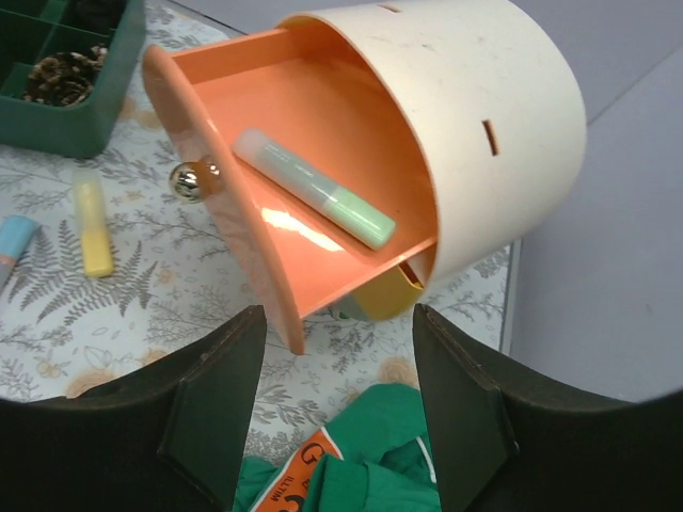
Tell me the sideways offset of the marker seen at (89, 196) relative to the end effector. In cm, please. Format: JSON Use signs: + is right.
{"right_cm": -24.4}
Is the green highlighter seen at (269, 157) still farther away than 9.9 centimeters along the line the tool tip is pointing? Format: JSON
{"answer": true}
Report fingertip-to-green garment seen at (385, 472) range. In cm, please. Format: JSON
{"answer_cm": 22.1}
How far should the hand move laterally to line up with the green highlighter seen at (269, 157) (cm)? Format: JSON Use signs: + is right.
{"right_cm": -4.5}
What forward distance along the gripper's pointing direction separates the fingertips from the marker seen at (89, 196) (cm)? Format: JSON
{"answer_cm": 22.3}
